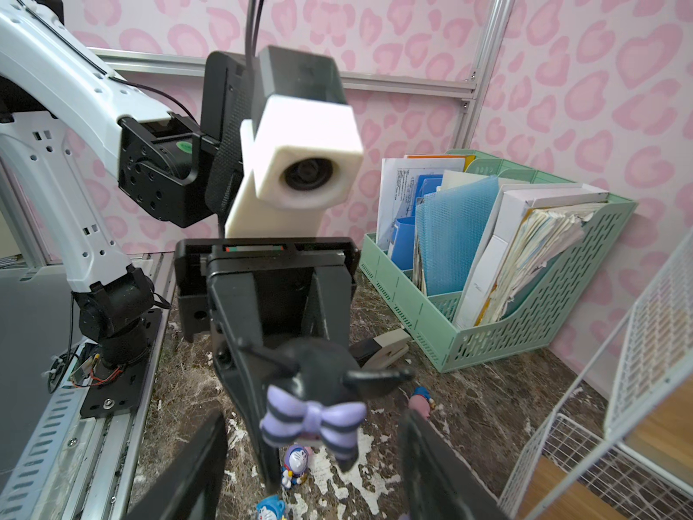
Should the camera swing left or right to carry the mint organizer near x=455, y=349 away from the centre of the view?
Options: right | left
left
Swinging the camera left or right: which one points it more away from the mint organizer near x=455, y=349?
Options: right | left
left
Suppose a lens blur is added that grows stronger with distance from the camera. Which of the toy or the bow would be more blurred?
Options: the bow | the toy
the toy
